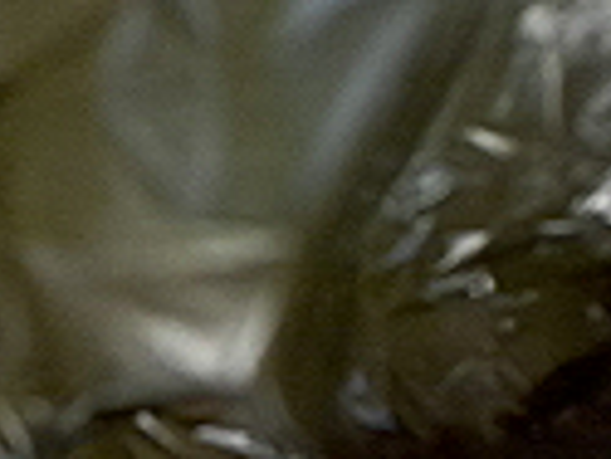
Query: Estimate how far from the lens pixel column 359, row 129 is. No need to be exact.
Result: 15 cm.
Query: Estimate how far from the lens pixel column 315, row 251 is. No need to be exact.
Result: 14 cm.
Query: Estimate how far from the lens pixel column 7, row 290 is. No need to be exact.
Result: 13 cm.
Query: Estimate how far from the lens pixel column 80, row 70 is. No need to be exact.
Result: 13 cm.
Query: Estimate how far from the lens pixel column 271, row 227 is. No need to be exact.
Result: 14 cm.
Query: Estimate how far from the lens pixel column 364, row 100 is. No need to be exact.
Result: 15 cm.
